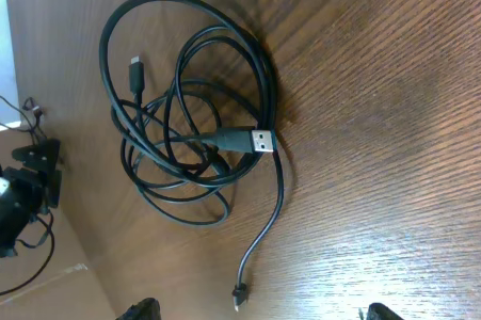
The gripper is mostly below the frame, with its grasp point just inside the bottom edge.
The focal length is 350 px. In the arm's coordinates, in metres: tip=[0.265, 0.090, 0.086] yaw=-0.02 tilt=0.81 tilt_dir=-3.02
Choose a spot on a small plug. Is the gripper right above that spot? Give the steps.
Small plug: pixel (241, 293)
Where the gripper would land: (423, 193)
Offset right in the image ≈ -0.122 m
Offset up in the image ≈ -0.150 m
Image right, in the arm's axes = (cos(yaw), sin(yaw)) = (cos(-0.02), sin(-0.02)) = (1.000, -0.020)
Image up, in the arm's axes = (-sin(yaw), cos(yaw)) = (0.020, 1.000)
Move = offset right × image right + offset up × image up = -0.122 × (1.000, -0.020) + (-0.150) × (0.020, 1.000) = (-0.125, -0.148) m
Goal = tip + move = (0.265, 0.090) + (-0.125, -0.148) = (0.140, -0.058) m
Length of the move = √((-0.125)² + (-0.148)²) = 0.194 m
Lined up (within 0.02 m)? 0.194 ≥ 0.02, so no
